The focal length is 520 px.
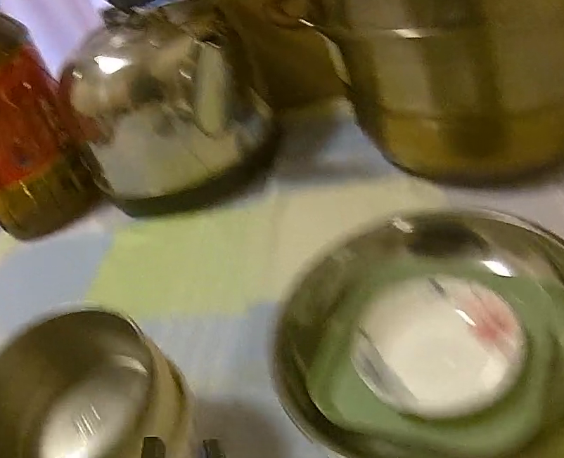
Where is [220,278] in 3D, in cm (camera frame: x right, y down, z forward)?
(-5.4, 4.3, 45.5)

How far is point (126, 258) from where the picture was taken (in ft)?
1.712

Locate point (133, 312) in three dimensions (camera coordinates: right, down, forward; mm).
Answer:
(-131, 73, 449)

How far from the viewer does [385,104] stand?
17.47 inches

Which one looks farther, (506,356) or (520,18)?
(520,18)

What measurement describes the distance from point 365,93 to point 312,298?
0.207 metres

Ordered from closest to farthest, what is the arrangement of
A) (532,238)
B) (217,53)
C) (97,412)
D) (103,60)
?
1. (97,412)
2. (532,238)
3. (217,53)
4. (103,60)

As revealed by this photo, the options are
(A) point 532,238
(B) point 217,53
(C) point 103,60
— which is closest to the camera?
(A) point 532,238

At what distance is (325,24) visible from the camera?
17.38 inches

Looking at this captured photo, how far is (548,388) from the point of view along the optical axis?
260 millimetres

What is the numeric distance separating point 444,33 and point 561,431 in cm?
28.0

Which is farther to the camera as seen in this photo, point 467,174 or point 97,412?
point 467,174

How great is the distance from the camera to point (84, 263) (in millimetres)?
537

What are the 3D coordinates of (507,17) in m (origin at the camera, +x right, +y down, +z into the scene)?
(0.172, -0.161, 0.344)

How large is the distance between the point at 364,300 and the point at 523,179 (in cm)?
20.3

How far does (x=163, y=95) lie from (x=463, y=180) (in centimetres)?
29.1

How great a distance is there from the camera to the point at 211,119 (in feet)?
1.610

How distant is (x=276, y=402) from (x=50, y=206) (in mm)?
410

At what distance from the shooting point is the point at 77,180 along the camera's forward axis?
61.2cm

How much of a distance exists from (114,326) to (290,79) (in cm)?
46.2

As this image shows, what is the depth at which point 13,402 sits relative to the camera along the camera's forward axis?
0.889 feet

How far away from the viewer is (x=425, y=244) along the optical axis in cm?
37.2

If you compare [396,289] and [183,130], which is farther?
[183,130]
